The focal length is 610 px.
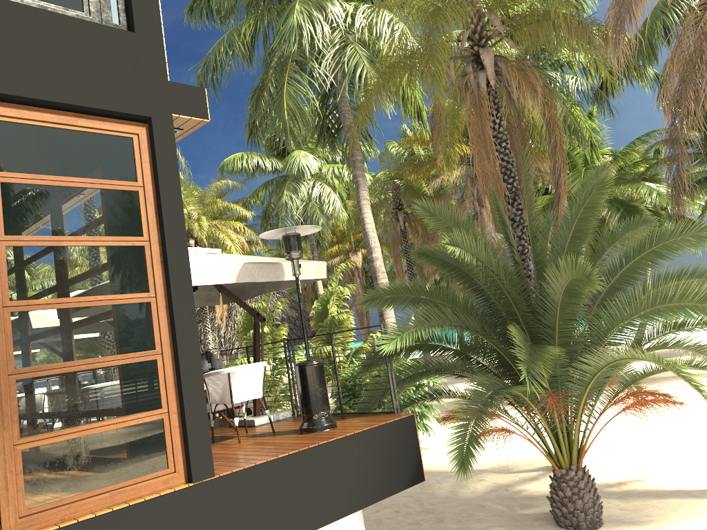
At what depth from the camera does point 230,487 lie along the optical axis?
4.88 meters

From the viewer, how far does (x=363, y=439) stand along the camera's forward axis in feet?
19.7

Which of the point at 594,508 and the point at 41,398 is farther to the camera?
the point at 594,508

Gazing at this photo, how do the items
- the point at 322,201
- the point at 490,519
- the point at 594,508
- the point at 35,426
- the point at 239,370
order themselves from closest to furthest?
1. the point at 35,426
2. the point at 239,370
3. the point at 594,508
4. the point at 490,519
5. the point at 322,201

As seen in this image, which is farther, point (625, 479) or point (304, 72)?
point (304, 72)

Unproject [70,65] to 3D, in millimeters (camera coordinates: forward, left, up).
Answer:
(4630, 2144, 1423)

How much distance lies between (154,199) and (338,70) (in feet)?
36.5

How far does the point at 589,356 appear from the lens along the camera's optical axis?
6.91 meters

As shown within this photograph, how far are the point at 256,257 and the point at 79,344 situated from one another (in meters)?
3.29

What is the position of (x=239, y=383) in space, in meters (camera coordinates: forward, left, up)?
(6.48, 1.21, -1.38)

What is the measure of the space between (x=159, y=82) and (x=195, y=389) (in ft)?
8.42

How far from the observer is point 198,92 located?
17.8 feet

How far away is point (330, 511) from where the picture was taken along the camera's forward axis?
18.1ft

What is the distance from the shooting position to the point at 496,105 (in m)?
10.6

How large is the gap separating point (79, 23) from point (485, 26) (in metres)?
7.84

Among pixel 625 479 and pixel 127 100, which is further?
pixel 625 479

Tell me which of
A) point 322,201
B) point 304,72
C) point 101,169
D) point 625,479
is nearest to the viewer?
point 101,169

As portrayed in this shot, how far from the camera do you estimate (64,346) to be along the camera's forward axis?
4.29m

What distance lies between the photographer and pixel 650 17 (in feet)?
57.6

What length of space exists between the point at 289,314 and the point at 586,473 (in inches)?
744

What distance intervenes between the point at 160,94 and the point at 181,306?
1.80m

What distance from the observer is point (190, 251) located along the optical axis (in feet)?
24.0

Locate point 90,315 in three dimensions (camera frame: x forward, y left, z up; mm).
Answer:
(4455, 1917, -454)
